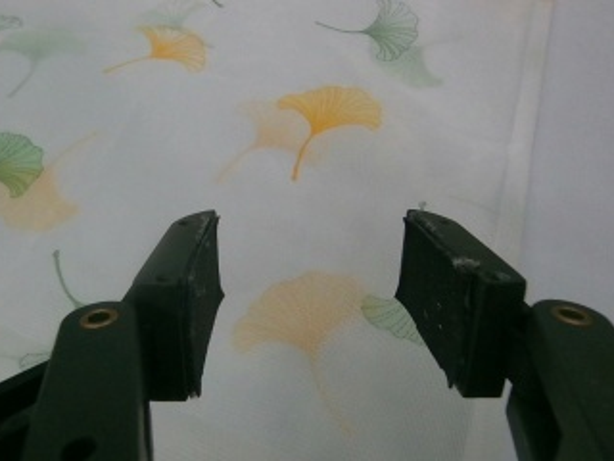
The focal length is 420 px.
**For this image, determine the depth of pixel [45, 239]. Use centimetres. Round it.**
18 centimetres

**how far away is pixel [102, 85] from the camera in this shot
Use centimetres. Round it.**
23 centimetres

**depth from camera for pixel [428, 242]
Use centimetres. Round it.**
9 centimetres

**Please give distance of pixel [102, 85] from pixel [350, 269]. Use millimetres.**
176 millimetres

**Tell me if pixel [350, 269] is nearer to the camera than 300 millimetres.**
yes

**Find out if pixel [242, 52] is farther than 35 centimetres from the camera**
no

